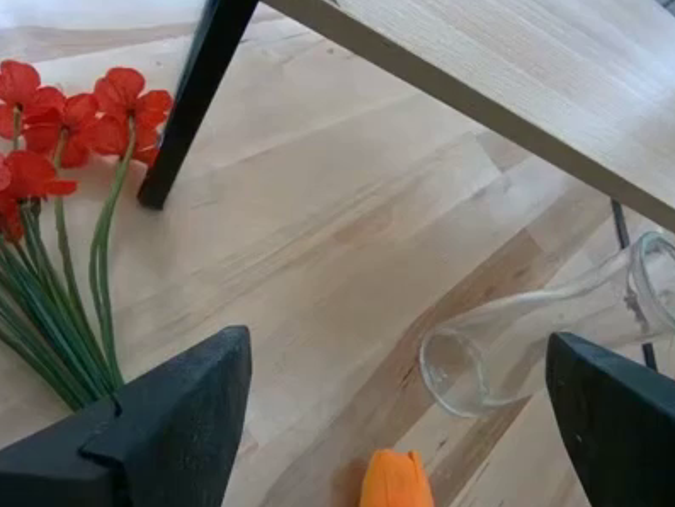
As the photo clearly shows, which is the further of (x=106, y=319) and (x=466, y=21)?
(x=106, y=319)

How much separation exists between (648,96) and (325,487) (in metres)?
0.262

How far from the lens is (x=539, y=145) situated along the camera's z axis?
21.7 cm

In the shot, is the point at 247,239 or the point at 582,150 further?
the point at 247,239

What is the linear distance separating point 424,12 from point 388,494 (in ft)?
0.669

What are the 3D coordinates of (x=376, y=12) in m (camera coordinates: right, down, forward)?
(0.013, -0.082, 0.187)

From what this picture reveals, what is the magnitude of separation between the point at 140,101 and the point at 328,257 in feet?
0.427

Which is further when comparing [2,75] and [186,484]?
[2,75]

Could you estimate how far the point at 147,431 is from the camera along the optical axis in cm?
6.6

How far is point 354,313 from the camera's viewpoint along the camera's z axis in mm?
317

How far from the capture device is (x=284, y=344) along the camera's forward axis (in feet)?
0.944

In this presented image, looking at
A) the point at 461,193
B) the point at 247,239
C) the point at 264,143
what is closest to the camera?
the point at 247,239

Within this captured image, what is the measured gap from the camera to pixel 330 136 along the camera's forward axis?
1.207 ft

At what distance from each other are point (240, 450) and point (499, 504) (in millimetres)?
157

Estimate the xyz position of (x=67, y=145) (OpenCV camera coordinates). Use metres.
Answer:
(-0.129, -0.052, 0.269)

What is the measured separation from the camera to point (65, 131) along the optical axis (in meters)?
0.267

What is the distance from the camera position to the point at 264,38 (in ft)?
1.236

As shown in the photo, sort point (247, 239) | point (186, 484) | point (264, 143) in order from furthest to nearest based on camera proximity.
point (264, 143) → point (247, 239) → point (186, 484)

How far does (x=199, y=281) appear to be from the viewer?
280mm

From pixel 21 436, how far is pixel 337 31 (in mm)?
193

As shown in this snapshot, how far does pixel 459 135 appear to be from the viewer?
0.439 meters

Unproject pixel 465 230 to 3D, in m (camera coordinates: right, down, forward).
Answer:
(0.092, -0.017, 0.395)

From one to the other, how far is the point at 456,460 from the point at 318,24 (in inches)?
9.53
